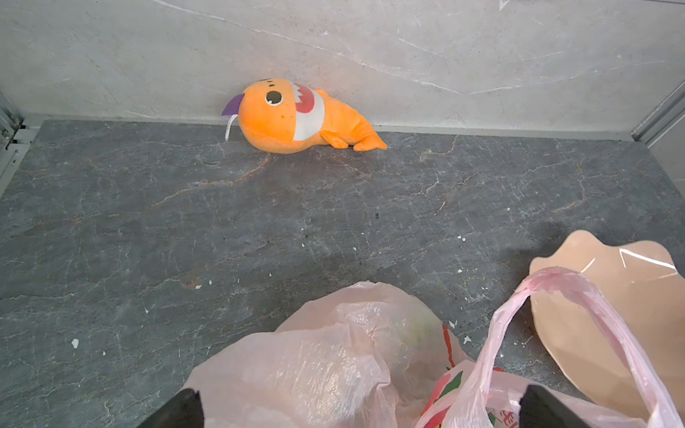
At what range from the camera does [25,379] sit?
1.137ft

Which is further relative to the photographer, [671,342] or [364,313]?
[671,342]

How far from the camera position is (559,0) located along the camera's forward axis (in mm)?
458

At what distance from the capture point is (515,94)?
578mm

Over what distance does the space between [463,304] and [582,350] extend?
6.05 inches

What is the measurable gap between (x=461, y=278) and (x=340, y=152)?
276 mm

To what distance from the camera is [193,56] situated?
0.504 metres

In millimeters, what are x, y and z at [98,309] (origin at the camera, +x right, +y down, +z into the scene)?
(-283, 105, 390)

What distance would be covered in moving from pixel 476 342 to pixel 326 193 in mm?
290

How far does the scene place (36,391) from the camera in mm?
341

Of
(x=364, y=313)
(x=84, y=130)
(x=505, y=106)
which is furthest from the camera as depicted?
(x=505, y=106)

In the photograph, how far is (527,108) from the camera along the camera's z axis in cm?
60.1

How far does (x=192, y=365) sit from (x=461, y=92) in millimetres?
559

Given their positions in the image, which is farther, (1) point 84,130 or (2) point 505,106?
(2) point 505,106

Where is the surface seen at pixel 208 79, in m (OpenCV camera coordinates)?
(-0.208, -0.196, 0.530)

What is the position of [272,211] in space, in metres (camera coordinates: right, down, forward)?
(-0.101, -0.002, 0.481)

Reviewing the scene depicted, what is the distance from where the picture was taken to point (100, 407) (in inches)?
13.26

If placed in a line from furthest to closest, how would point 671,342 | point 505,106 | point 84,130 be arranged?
1. point 505,106
2. point 84,130
3. point 671,342

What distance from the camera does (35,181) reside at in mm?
480

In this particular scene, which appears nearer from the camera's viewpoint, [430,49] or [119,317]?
[119,317]

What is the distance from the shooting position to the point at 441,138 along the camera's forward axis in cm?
60.4

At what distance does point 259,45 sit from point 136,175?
0.255m

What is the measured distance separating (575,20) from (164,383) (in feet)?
2.342
